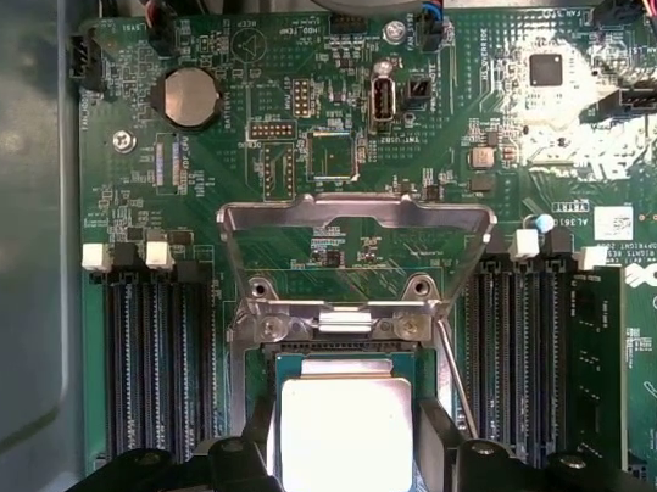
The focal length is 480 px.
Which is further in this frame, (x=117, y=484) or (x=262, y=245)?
(x=262, y=245)

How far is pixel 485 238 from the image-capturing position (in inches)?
4.38

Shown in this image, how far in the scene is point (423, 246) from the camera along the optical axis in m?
0.17

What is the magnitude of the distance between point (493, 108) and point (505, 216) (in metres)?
0.04

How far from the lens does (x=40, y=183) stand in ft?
0.49

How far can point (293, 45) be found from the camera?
0.557 ft

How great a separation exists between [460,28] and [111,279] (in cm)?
14.7

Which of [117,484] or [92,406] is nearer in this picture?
[117,484]

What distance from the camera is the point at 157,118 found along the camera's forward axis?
0.553 feet

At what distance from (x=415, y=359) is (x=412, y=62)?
0.340 ft

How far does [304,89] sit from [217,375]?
0.10m

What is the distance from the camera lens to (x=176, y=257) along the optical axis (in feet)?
0.55

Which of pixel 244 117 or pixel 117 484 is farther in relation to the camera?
pixel 244 117

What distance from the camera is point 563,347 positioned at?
0.535 ft

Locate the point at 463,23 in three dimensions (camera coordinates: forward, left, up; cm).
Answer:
(17.1, -4.7, 7.8)

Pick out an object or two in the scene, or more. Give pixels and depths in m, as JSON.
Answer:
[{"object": "coin battery", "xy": [189, 95], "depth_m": 0.164}, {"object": "cpu", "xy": [344, 431], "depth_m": 0.138}]

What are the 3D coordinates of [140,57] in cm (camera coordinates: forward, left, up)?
(16.9, 6.7, 6.7)

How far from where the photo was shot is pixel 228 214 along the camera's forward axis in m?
0.11
